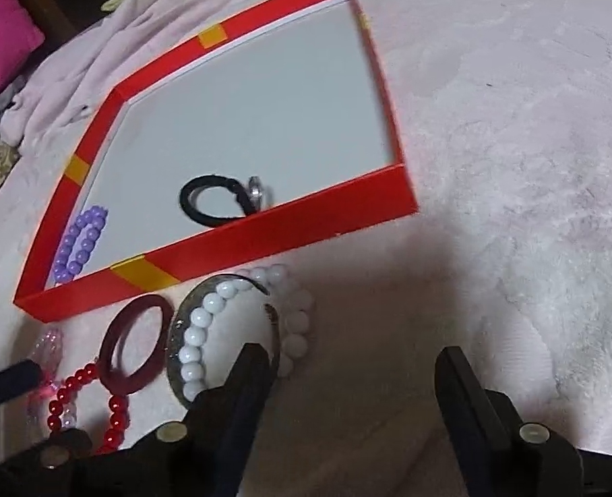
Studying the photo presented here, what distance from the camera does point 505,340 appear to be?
0.129 metres

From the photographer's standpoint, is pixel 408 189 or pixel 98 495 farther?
pixel 408 189

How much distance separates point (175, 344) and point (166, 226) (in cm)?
8.7

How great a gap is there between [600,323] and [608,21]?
0.743 ft

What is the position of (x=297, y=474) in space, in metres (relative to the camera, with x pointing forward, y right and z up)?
(0.133, -0.005, -0.080)

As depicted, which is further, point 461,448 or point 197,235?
point 197,235

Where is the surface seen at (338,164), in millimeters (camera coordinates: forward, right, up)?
(206, 16, 43)

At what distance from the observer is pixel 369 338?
5.95 inches

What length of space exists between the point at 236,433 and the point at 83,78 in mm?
634

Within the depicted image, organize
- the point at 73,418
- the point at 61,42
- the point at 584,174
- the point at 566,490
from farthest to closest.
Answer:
the point at 61,42 > the point at 73,418 > the point at 584,174 > the point at 566,490

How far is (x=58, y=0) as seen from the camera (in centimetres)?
76.3

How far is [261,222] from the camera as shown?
17.3 cm

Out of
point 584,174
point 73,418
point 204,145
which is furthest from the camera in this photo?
point 204,145

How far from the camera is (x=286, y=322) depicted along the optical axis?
16.4 centimetres

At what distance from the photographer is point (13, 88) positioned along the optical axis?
64.2 centimetres

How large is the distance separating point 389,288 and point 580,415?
0.284 feet

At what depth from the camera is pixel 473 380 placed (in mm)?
91

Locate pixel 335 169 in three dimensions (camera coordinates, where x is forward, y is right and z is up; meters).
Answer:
(0.205, 0.014, 0.039)

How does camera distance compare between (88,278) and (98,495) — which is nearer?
(98,495)

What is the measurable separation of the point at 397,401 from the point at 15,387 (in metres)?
0.217

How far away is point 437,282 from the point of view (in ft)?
0.499

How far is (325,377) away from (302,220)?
0.065 meters

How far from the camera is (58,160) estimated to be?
44.0cm
